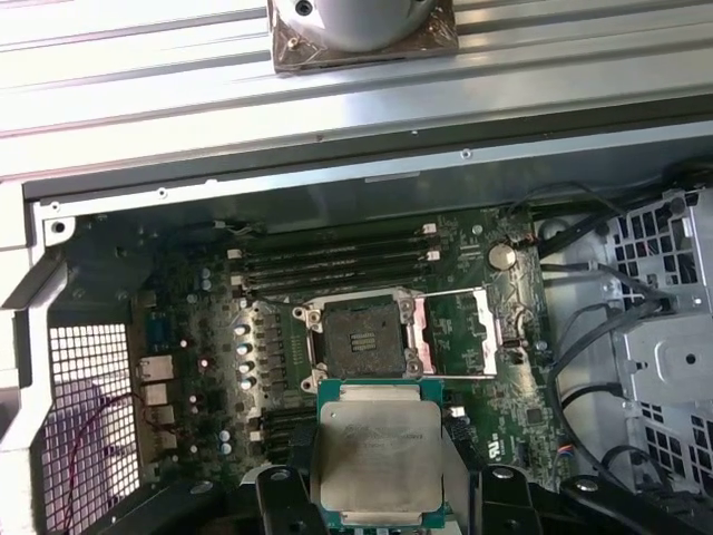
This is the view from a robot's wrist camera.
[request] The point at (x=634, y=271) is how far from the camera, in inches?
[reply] Approx. 12.8 in
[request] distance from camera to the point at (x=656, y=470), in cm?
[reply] Approx. 31.9 cm
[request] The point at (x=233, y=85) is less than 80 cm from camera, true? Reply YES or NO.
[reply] YES
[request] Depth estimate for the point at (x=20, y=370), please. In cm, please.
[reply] Approx. 20.9 cm
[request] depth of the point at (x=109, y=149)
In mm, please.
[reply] Approx. 374 mm
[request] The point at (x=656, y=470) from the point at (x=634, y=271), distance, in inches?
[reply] Approx. 5.8 in
